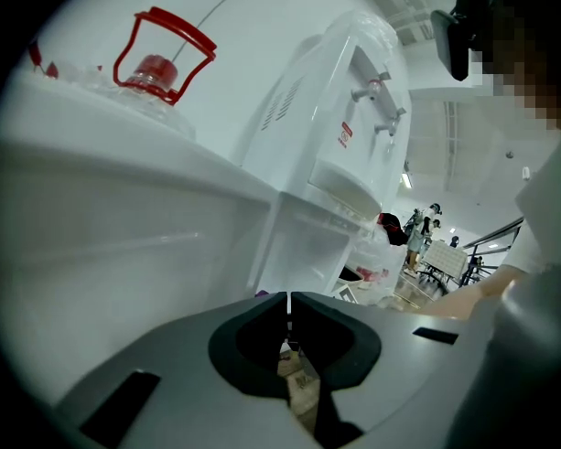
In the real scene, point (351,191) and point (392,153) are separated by 0.253 m, point to point.
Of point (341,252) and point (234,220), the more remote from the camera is point (341,252).
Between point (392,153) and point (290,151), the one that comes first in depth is point (290,151).
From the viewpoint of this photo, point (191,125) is 0.270 m away.
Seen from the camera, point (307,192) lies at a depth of 0.170 m.
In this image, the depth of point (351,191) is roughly 0.184 m.
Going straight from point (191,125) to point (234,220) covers 0.331 m.
